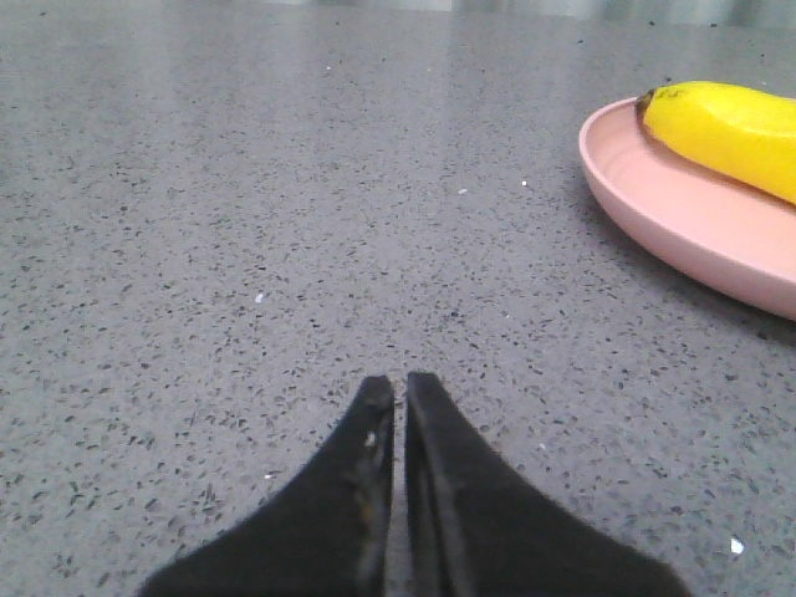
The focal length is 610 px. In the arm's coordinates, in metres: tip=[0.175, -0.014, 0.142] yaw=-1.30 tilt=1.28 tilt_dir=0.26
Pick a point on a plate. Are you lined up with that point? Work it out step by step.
Plate: at (671, 210)
Going straight down, the gripper lands at: (381, 559)
Error right in the picture: about 0.128 m
Error up in the picture: about 0.165 m
Picture right, in the arm's axes = (cos(yaw), sin(yaw)) = (cos(-1.30), sin(-1.30)) = (0.267, -0.964)
Picture up, in the arm's axes = (-sin(yaw), cos(yaw)) = (0.964, 0.267)
Move = error right * picture right + error up * picture up = 0.128 * (0.267, -0.964) + 0.165 * (0.964, 0.267) = (0.193, -0.079) m
Target = tip + move = (0.175, -0.014) + (0.193, -0.079) = (0.368, -0.093) m
Length of the move = sqrt(0.193^2 + (-0.079)^2) = 0.209 m
Lined up (within 0.02 m)? 0.209 >= 0.02, so no
